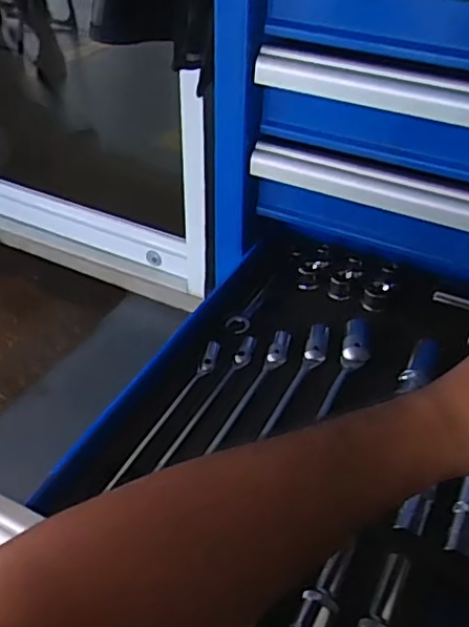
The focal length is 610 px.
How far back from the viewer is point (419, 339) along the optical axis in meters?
0.492

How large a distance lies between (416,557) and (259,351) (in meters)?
0.192

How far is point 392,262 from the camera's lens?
0.550 meters

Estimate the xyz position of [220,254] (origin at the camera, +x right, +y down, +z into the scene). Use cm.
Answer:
(-1.3, -5.6, 58.7)

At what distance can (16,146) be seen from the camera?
2022 millimetres

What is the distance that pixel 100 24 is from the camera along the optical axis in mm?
568

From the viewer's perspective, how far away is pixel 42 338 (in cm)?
131.8

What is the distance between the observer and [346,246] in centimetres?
56.2

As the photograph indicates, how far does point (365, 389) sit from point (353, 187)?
18.6cm

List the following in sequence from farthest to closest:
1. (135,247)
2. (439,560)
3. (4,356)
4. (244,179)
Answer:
(135,247) > (4,356) > (244,179) > (439,560)

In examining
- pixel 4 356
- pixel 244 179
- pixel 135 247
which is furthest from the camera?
pixel 135 247

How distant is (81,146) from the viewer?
6.518ft

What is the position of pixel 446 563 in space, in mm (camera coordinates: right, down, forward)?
(123, 145, 354)

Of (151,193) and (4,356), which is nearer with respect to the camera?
(4,356)

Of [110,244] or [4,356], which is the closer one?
[4,356]

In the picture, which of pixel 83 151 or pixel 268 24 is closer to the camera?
pixel 268 24

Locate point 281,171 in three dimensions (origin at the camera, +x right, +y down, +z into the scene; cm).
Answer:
(4.1, -12.4, 53.4)

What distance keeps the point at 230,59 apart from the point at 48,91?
7.484 feet

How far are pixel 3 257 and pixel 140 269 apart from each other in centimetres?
38.9

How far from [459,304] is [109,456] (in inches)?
12.66

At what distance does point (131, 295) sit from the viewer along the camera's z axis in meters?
1.439

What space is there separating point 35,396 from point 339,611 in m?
0.957

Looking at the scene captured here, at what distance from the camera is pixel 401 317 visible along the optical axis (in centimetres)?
50.9
